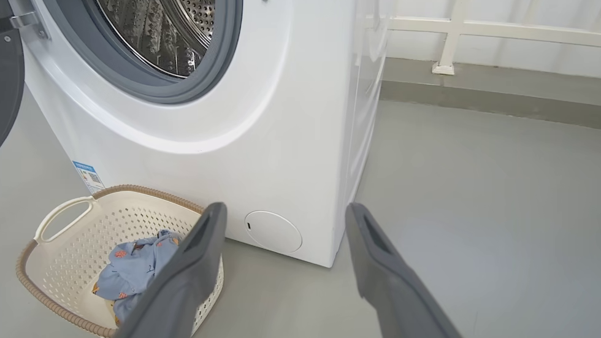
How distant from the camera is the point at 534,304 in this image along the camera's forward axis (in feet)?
1.632

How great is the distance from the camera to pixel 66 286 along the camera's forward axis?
46.7cm

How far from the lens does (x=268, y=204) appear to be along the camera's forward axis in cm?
46.6

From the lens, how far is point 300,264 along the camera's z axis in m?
0.554

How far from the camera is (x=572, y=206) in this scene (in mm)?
673

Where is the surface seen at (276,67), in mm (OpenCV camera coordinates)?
(-27, -113, 335)

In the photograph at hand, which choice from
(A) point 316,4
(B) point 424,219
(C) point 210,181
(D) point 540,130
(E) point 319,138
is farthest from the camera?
(D) point 540,130

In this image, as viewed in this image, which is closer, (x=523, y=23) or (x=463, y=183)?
(x=463, y=183)

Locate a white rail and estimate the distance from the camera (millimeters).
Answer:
[527, 30], 919 millimeters

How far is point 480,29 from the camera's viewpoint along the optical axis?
954 millimetres

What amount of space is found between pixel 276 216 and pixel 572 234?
1.896 ft

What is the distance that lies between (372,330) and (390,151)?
1.615 feet

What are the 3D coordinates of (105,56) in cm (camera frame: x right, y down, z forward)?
(-29.5, -17.1, 42.9)

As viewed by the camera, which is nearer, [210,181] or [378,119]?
[210,181]

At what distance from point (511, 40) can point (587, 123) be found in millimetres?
348

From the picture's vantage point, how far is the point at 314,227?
0.463 metres

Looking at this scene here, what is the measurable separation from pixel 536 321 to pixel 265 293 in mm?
416

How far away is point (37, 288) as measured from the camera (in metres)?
0.367
